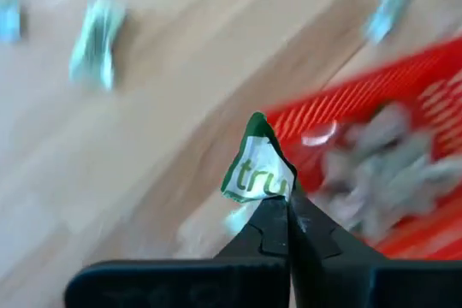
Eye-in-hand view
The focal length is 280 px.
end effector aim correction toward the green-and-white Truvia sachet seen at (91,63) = 131 millimeters left; 51 millimeters up.
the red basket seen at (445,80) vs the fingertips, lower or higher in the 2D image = Higher.
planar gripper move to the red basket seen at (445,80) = 126 millimeters right; 39 millimeters up.
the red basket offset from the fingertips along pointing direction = 116 millimeters.
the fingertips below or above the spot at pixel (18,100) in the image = Below.
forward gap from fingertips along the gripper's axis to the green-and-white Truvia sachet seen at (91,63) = 107 millimeters.
